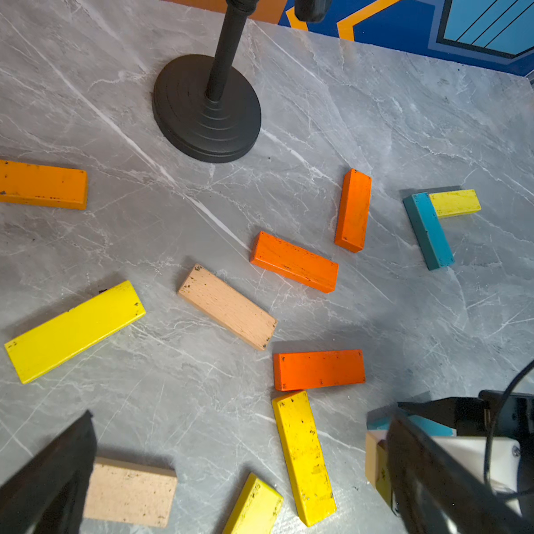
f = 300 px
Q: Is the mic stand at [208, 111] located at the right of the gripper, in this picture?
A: No
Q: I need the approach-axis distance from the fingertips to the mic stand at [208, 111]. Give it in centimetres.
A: Looks like 26.6 centimetres.
